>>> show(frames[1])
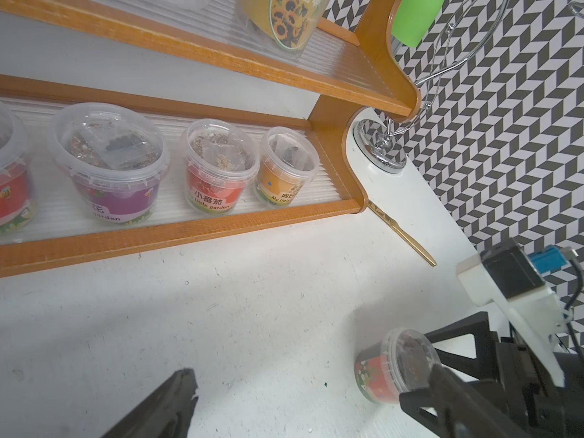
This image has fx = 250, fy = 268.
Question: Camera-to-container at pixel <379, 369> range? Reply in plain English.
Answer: Depth: 22.6cm.

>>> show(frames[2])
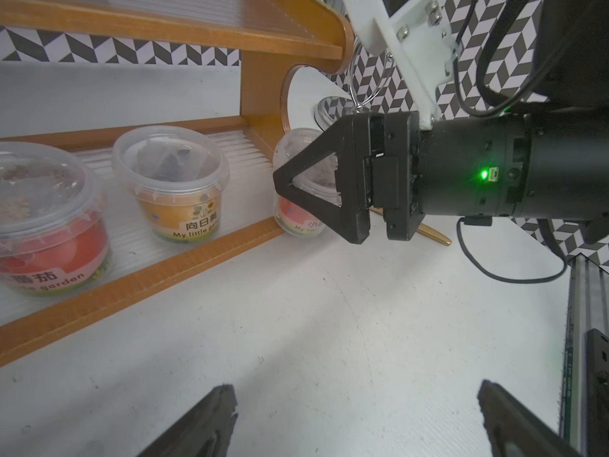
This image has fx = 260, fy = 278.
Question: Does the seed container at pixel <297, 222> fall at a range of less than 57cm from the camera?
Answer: yes

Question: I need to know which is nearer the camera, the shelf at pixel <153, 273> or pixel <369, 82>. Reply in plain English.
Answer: The shelf at pixel <153, 273> sits closer.

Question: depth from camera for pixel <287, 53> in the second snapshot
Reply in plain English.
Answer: Somewhere near 20.7cm.

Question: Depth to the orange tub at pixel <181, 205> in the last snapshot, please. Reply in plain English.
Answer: Roughly 20.3cm from the viewpoint.

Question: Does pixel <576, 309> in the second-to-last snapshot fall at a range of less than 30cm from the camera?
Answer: no

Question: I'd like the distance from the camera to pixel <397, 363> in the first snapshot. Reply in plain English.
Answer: 21.8cm from the camera.

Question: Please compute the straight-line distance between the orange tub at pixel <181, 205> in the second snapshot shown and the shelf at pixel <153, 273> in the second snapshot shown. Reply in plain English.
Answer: Around 5.5cm, point to point.

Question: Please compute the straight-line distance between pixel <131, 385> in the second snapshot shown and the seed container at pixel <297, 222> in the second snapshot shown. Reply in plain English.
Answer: roughly 16.6cm

